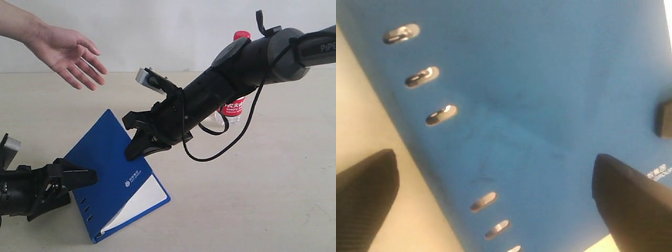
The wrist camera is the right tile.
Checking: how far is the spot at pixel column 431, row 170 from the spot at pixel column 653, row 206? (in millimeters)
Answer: Around 96 millimeters.
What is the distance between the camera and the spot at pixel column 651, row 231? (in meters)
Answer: Around 0.077 meters.
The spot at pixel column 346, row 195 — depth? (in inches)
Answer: Around 3.1 inches.
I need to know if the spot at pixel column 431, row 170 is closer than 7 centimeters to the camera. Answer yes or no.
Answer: No.
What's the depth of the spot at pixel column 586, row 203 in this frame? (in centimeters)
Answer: Around 17.9 centimeters.
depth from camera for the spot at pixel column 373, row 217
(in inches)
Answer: Around 3.5 inches.
